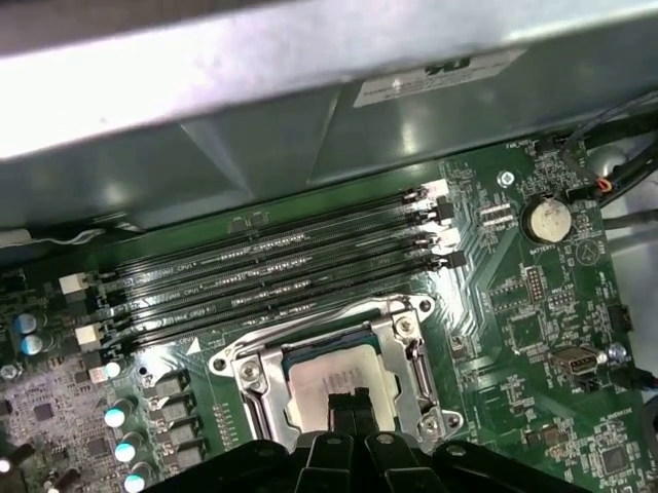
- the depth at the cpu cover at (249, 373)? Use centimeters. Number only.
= 17.2
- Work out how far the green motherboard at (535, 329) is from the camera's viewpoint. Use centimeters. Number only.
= 19.2
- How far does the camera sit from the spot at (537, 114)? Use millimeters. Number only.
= 142
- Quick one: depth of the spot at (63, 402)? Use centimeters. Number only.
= 16.9
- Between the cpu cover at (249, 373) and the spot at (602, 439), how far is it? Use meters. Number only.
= 0.174
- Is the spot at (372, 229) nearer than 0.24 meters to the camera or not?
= yes
